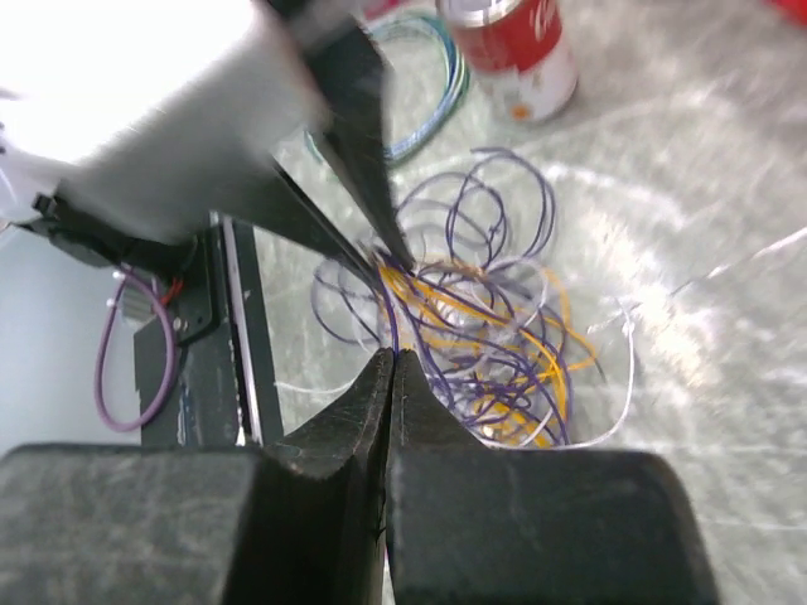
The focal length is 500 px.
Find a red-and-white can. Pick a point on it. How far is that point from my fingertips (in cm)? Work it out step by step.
Where the fingertips would meet: at (395, 361), depth ≈ 14.9 cm
Red-and-white can: at (511, 40), depth ≈ 29.3 cm
Ahead = object depth - fingertip depth = 29.3 - 14.9 = 14.4 cm
Right of the fingertips ≈ 6.4 cm
Down from the fingertips ≈ -17.3 cm
Straight-line distance = √(ahead² + right² + down²) = √(14.4² + 6.4² + (-17.3)²) = 23.4 cm
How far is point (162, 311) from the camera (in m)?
0.468
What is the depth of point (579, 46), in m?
0.364
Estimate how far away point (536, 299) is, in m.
0.317
